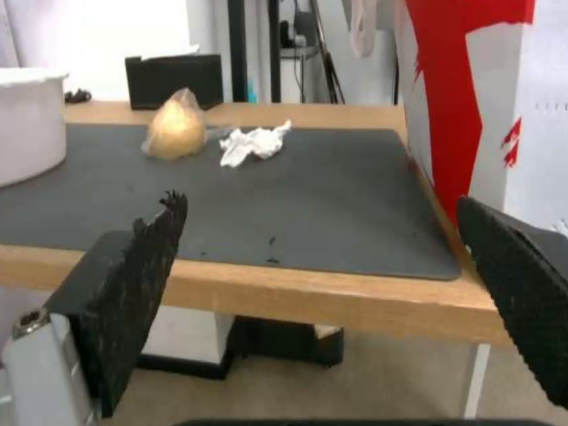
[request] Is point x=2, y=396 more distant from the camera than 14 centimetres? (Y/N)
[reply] N
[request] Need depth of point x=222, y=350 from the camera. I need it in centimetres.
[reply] Maybe 122.3 centimetres.
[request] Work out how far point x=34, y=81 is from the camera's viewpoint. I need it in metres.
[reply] It's about 0.399 metres away.
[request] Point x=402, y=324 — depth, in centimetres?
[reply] Maybe 22.5 centimetres.
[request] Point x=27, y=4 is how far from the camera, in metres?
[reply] Roughly 0.991 metres from the viewpoint.
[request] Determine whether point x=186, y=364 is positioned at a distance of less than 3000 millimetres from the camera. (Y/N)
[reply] Y
